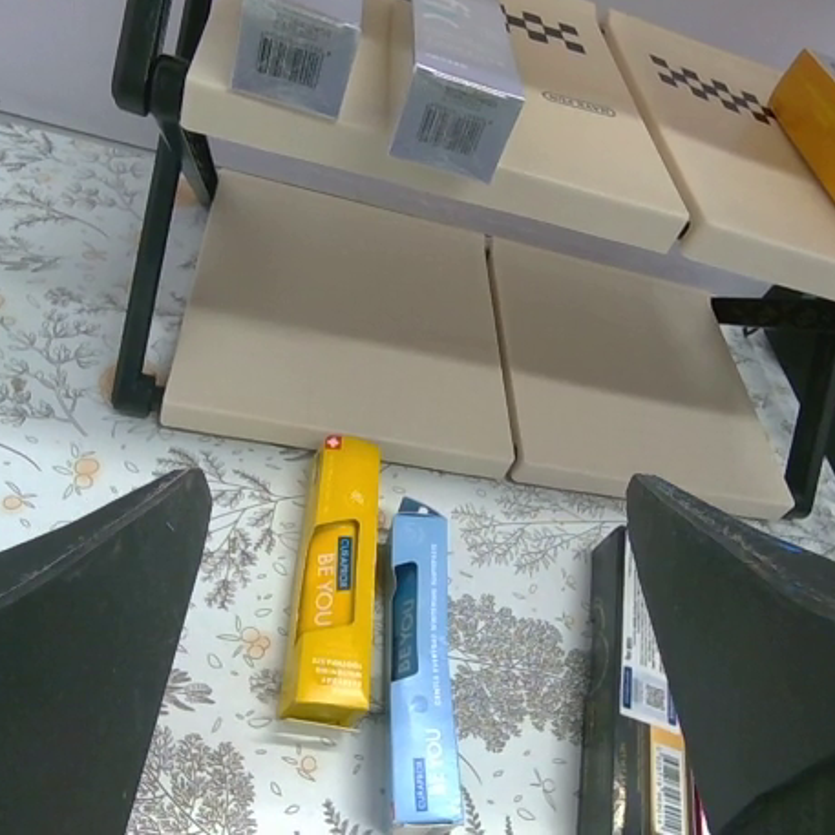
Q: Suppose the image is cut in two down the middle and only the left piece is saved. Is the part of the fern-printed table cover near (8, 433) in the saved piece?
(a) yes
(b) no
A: a
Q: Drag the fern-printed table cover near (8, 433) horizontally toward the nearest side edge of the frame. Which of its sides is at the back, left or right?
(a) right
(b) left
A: a
